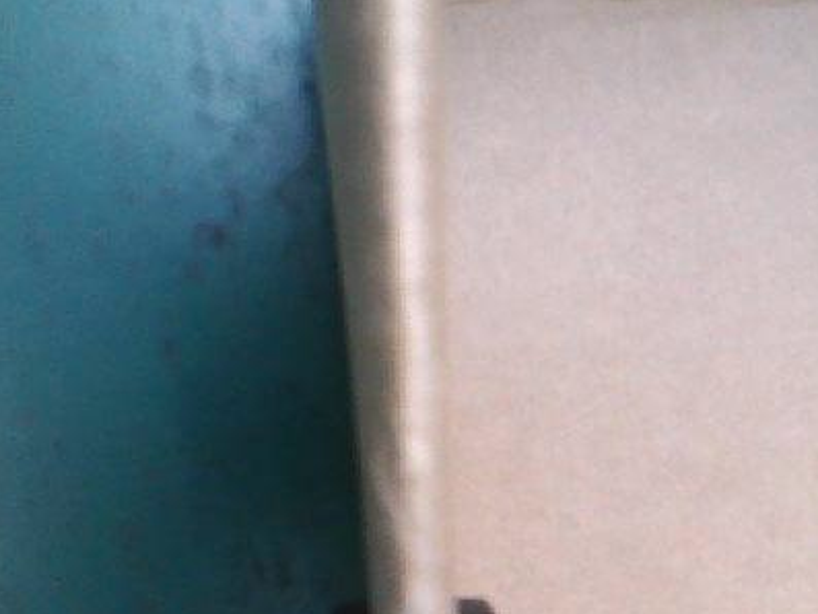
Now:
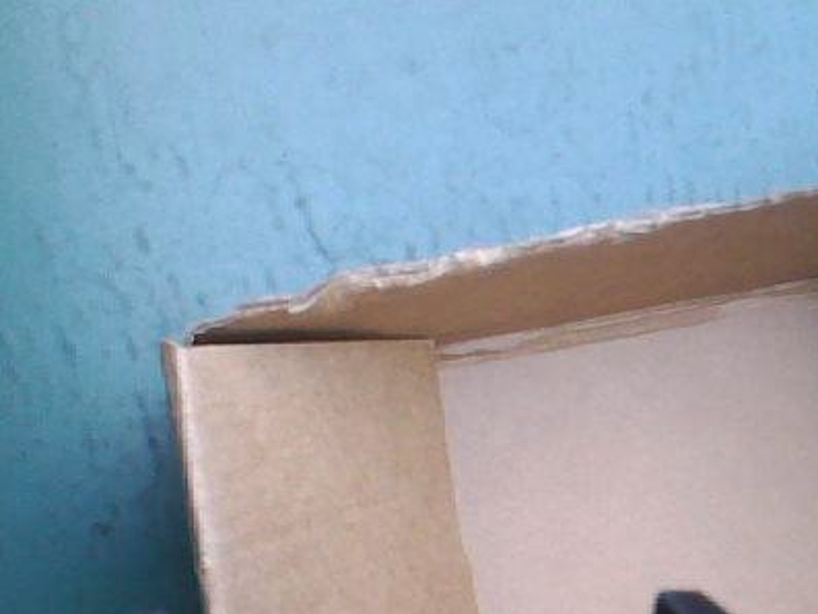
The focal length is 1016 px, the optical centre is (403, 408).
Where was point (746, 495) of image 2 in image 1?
out of view
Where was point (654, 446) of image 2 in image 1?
out of view
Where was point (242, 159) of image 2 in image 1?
out of view
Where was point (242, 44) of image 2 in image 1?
out of view
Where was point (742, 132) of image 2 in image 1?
out of view
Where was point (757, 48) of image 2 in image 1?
out of view
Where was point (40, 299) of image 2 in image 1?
out of view
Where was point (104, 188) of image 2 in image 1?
out of view
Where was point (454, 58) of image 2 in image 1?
out of view
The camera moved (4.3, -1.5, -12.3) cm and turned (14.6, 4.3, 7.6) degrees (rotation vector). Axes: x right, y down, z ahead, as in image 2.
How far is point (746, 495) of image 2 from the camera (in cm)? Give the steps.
Match in image 1: out of view, so can't triangulate
Depth ≈ 32.3 cm
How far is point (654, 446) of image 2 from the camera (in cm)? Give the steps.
Match in image 1: out of view, so can't triangulate
Depth ≈ 31.8 cm
